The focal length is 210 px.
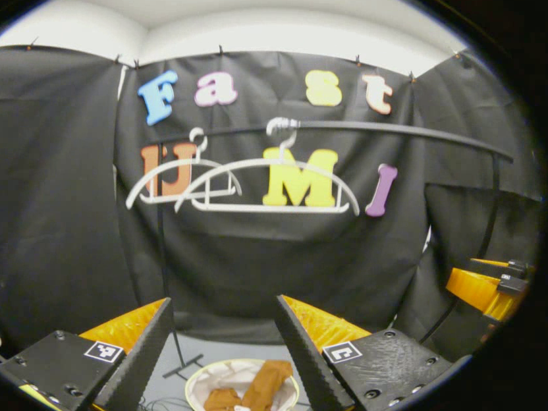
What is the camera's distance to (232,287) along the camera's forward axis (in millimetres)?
979

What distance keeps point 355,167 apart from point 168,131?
86.5 cm

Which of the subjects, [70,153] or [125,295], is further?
[125,295]

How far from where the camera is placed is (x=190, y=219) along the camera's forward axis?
2.920ft

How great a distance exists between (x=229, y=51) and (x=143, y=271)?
4.690ft

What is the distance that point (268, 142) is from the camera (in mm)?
844

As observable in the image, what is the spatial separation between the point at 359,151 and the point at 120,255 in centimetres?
131.7

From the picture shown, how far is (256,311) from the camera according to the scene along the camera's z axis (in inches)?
40.33

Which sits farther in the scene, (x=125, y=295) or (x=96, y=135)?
(x=125, y=295)

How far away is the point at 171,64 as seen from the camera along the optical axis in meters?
0.749

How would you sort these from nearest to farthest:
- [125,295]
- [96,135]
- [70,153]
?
1. [70,153]
2. [96,135]
3. [125,295]

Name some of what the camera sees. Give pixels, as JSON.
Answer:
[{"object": "laundry hamper", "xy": [196, 385]}]

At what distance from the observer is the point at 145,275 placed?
3.120 feet

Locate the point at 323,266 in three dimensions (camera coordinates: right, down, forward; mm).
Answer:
(250, 326, 953)

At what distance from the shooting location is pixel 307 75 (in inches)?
30.00

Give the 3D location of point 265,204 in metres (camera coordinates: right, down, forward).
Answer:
(-0.037, -0.005, 0.884)

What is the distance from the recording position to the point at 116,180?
84.5 centimetres

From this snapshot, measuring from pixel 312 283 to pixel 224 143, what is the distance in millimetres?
865
